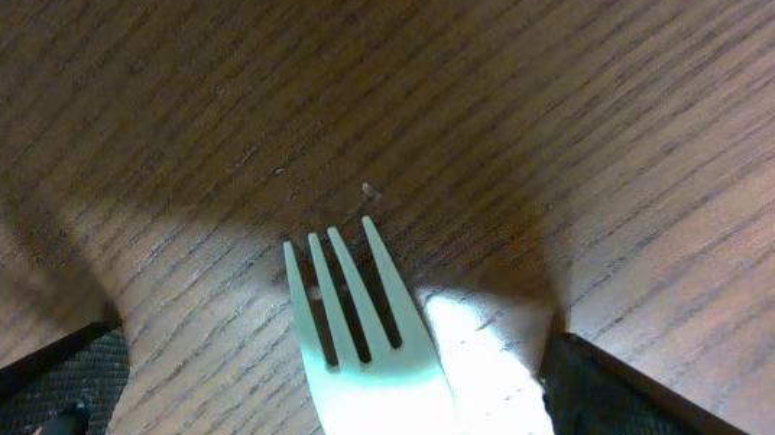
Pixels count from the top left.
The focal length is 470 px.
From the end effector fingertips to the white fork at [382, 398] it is 0.013 metres.
